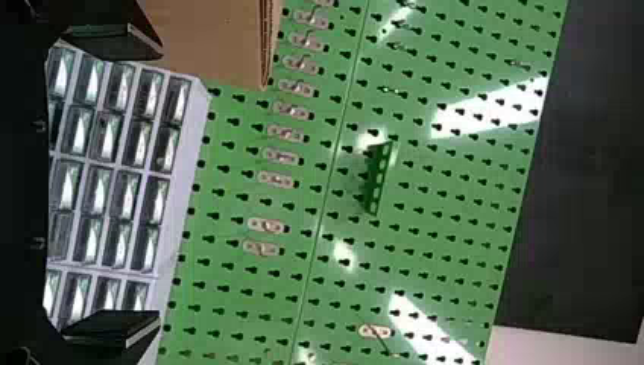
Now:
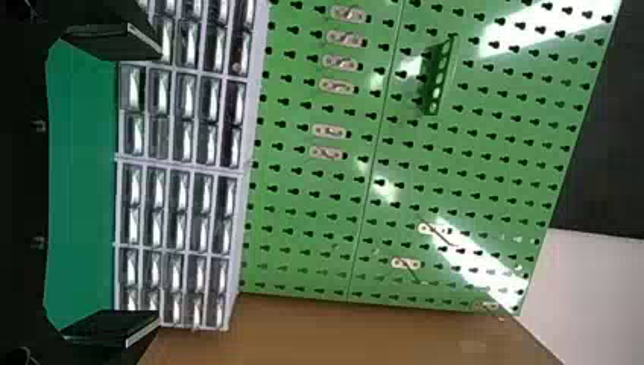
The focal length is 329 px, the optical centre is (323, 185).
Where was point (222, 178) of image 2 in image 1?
[131, 283]
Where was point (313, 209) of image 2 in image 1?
[244, 308]
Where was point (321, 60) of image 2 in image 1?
[261, 152]
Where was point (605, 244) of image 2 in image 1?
[549, 341]
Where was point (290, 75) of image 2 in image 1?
[228, 166]
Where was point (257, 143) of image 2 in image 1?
[185, 235]
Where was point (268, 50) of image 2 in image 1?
[205, 140]
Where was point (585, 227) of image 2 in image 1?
[529, 324]
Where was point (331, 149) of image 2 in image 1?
[267, 244]
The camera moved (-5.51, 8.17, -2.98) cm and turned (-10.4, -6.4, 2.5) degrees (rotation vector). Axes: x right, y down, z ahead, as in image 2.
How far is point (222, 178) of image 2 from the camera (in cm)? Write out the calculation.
In image 1: (131, 283)
Lens distortion: small
Corrected for the turn = (131, 283) rotated by (10.4, 6.4, -2.5) degrees = (186, 224)
Parallax in y = 224 - 178 = 46 px
Pixels from centre = 224 - 185 = 39 px
Depth = (focal length * move down - pixels from centre * move ahead) / parallax = (329 * 8.17 - 39 * (-2.98)) / 46 = (2687.93 - (-116.22)) / 46 = 2804.15 / 46 = 61.0 cm
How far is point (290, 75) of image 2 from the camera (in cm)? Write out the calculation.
In image 1: (228, 166)
Lens distortion: small
Corrected for the turn = (228, 166) rotated by (10.4, 6.4, -2.5) degrees = (263, 109)
Parallax in y = 109 - 75 = 34 px
Pixels from centre = 109 - 185 = -76 px
Depth = (focal length * move down - pixels from centre * move ahead) / parallax = (329 * 8.17 - (-76) * (-2.98)) / 34 = (2687.93 - 226.48) / 34 = 2461.45 / 34 = 72.4 cm
